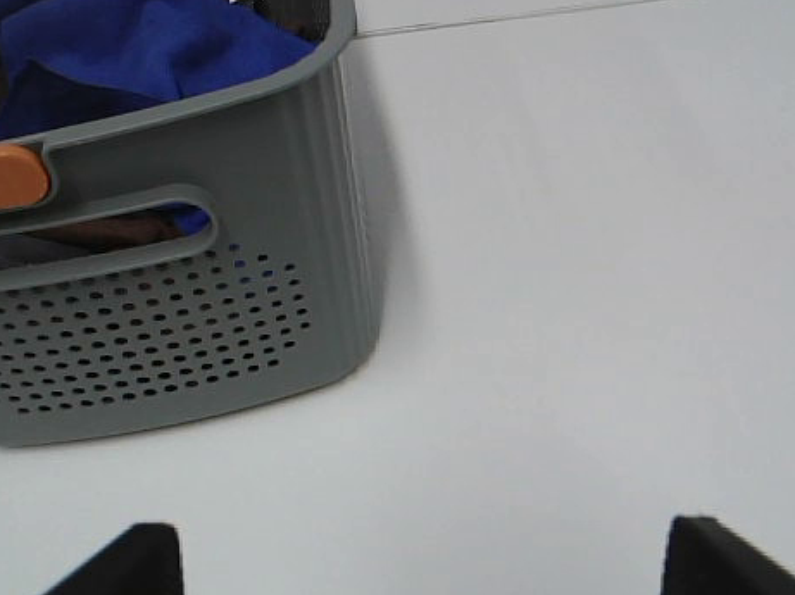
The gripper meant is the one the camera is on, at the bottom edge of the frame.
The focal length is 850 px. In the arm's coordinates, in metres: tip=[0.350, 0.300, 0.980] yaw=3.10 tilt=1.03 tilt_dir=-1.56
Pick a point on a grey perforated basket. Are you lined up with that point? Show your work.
Grey perforated basket: at (147, 325)
Spot straight below the gripper: below the image
Offset right in the image ≈ -0.132 m
Offset up in the image ≈ 0.200 m
Image right, in the arm's axes = (cos(yaw), sin(yaw)) = (cos(3.10), sin(3.10)) = (-0.999, 0.042)
Image up, in the arm's axes = (-sin(yaw), cos(yaw)) = (-0.042, -0.999)
Move = offset right · image right + offset up · image up = -0.132 · (-0.999, 0.042) + 0.200 · (-0.042, -0.999) = (0.123, -0.205) m
Goal = tip + move = (0.350, 0.300) + (0.123, -0.205) = (0.473, 0.095) m
Length of the move = √(0.123² + (-0.205)²) = 0.239 m
Lined up (within 0.02 m)? 0.239 ≥ 0.02, so no
